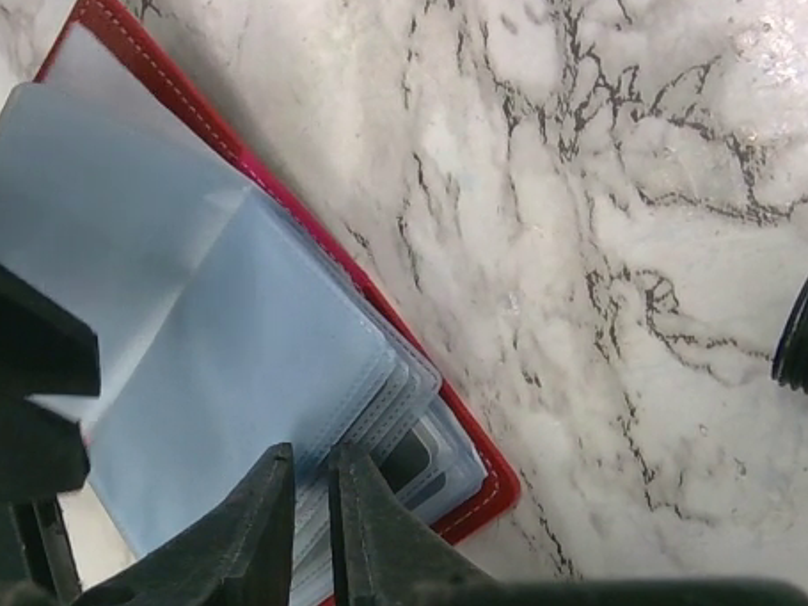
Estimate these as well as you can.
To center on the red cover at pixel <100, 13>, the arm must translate left.
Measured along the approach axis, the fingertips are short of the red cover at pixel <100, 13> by 3.9 inches.
